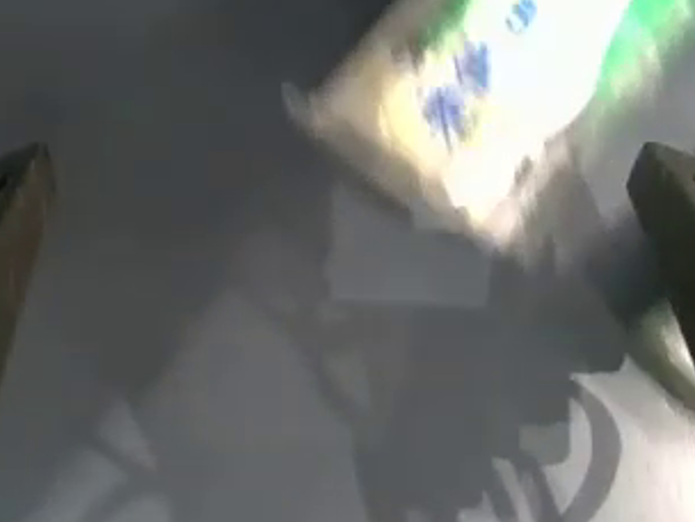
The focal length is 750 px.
Distance from camera: which is greater, the spot at pixel 472,67 or the spot at pixel 339,465?
a: the spot at pixel 472,67
b: the spot at pixel 339,465
b
camera to the spot at pixel 638,376 distance pls
a: 145.9 centimetres
b: 17.2 centimetres
c: 35.1 centimetres
d: 71.5 centimetres
b
depth of the spot at pixel 309,445
a: 18.9 centimetres
b: 40.6 centimetres
c: 86.8 centimetres
d: 8.9 centimetres
a
Give the depth of the spot at pixel 44,298 relative to the camera.
a: 10.1 centimetres
b: 21.0 centimetres
b
